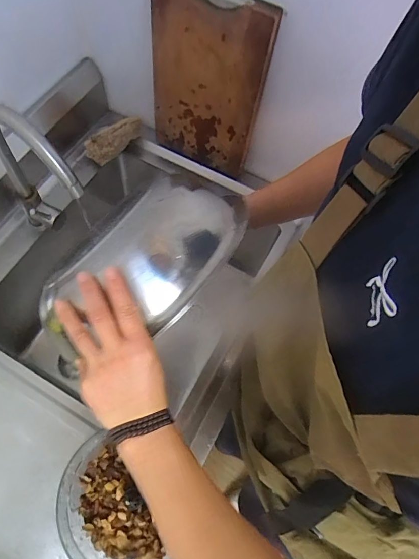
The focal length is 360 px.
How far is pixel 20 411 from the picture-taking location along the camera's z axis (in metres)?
0.541

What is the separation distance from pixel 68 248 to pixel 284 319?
24.08 inches

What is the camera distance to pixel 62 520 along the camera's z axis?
1.317 feet

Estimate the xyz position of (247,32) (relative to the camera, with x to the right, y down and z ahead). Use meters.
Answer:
(0.052, -0.353, 0.549)

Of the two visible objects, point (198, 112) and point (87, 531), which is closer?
point (87, 531)

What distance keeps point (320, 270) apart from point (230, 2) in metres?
0.508

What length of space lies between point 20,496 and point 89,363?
361 millimetres

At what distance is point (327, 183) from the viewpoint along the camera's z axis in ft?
1.740

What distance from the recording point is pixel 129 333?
0.320m

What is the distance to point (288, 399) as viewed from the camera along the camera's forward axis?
33.3 centimetres

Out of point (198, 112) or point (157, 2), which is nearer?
point (157, 2)

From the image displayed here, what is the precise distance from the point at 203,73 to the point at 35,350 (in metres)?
0.705

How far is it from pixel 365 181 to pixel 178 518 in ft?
0.914

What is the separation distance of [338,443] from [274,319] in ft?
0.364

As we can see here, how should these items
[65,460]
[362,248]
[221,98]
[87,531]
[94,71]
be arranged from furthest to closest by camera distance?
[94,71]
[221,98]
[65,460]
[87,531]
[362,248]

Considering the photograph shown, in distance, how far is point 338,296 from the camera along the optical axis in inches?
9.69

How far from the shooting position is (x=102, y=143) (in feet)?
2.539

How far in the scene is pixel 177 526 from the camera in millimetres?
265

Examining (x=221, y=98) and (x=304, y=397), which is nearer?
(x=304, y=397)

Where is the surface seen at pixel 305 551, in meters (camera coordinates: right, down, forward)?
(0.120, 0.343, 0.447)

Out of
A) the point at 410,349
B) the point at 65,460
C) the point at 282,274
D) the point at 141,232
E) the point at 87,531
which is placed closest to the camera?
the point at 410,349

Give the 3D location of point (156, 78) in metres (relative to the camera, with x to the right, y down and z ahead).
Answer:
(-0.102, -0.376, 0.699)

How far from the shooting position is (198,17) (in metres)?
0.579
